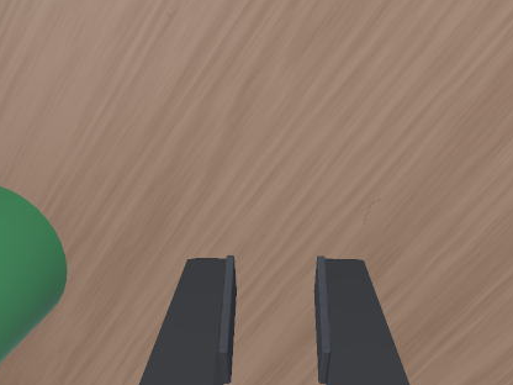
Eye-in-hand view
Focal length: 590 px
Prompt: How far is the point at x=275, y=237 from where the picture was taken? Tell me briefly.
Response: Close to 11.1 cm.

